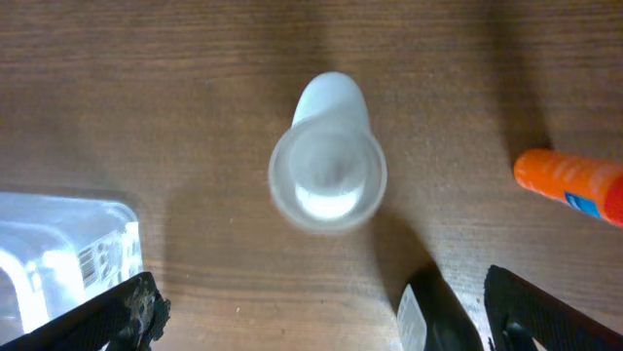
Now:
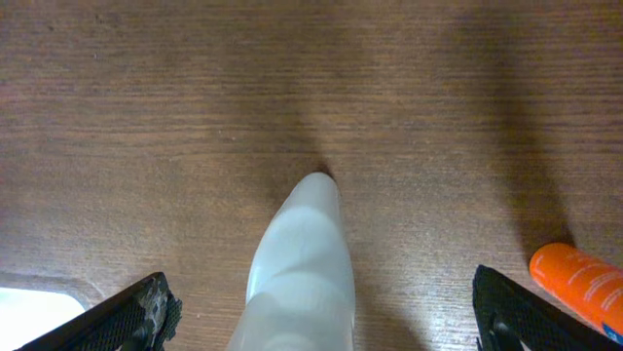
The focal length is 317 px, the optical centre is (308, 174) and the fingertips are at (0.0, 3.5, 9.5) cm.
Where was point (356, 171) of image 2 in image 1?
[367, 88]
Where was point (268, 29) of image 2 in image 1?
out of view
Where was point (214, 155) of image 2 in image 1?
[244, 78]
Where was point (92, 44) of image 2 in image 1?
out of view
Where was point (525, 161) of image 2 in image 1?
[512, 77]
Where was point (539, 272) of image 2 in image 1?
[521, 171]
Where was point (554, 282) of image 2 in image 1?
[532, 176]
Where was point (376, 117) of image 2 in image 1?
[383, 40]
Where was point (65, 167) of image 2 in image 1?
[115, 92]
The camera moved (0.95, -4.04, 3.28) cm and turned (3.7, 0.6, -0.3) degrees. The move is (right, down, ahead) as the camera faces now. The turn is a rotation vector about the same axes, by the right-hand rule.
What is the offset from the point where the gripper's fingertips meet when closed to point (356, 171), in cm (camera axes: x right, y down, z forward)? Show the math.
Match in image 1: (367, 88)
Lens distortion: small
Corrected for the turn = (367, 88) rotated by (-3.7, -0.6, 0.3) degrees = (363, 110)
Disparity in y = 110 - 171 = -61 px
Pixels from centre = 110 - 174 = -64 px
Depth = (focal length * move down - pixels from centre * move ahead) / disparity = (317 * (-4.04) - (-64) * 3.28) / (-61) = (-1280.68 - (-209.92)) / (-61) = -1070.76 / (-61) = 17.6 cm
Right of the camera = (x - centre x) * depth / focal length = (356 - 308) * 17.6 / 317 = 2.7 cm
Down from the camera = (y - centre y) * depth / focal length = (171 - 174) * 17.6 / 317 = -0.2 cm
Offset = (right, down, depth) - fingertips = (2.7, -0.2, 17.6) - (0.0, 3.5, 9.5) = (2.7, -3.7, 8.1) cm
Between the fingers? no
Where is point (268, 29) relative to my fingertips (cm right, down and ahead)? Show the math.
Match in image 1: out of view, so can't triangulate
Depth by eye ≈ 17.1 cm
Right of the camera = (x - centre x) * depth / focal length = (268 - 308) * 17.1 / 317 = -2.2 cm
Down from the camera = (y - centre y) * depth / focal length = (29 - 174) * 17.1 / 317 = -7.8 cm
Offset = (right, down, depth) - fingertips = (-2.2, -7.8, 17.1) - (0.0, 3.5, 9.5) = (-2.2, -11.3, 7.6) cm
Between the fingers? no
